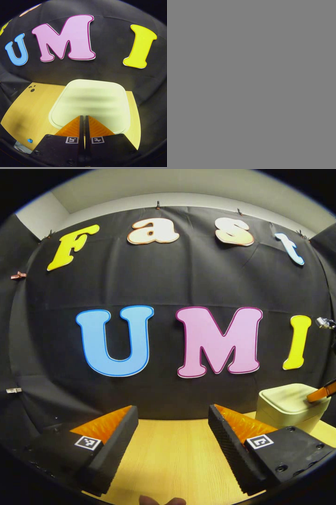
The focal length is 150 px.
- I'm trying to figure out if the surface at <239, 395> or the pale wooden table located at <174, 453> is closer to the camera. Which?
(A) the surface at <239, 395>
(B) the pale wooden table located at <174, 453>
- B
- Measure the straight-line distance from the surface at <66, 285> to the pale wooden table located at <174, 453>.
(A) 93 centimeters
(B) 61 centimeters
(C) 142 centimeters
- A
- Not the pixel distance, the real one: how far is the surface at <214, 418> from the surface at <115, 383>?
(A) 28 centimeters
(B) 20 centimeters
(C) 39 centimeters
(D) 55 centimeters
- D
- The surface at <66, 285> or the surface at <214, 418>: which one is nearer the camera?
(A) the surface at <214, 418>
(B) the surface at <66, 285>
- A
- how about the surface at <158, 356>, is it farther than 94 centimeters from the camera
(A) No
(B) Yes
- A
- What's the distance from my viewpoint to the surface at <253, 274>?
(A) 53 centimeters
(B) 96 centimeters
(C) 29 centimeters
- A
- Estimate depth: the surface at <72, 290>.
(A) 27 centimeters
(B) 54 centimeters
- B
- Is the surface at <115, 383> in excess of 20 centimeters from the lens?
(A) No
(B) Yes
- B
